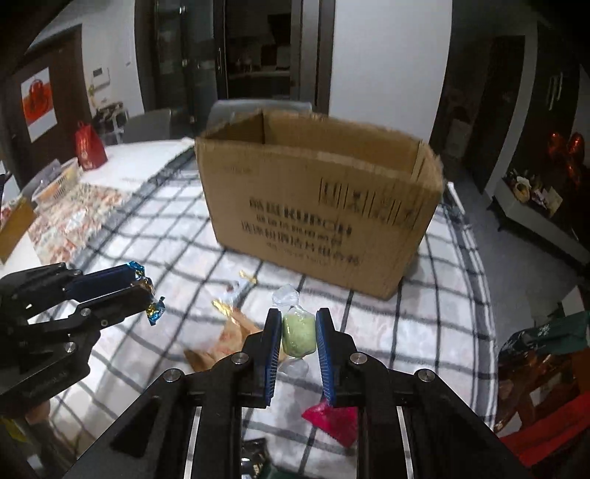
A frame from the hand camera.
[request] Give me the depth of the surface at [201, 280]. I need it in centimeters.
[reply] 26.8
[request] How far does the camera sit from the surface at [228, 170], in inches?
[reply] 7.8
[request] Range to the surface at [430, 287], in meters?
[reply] 0.265
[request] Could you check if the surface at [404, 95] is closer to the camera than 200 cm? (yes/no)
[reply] Yes.
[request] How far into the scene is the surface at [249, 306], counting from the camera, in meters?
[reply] 0.247
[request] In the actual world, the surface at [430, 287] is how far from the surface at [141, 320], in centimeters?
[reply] 37.3
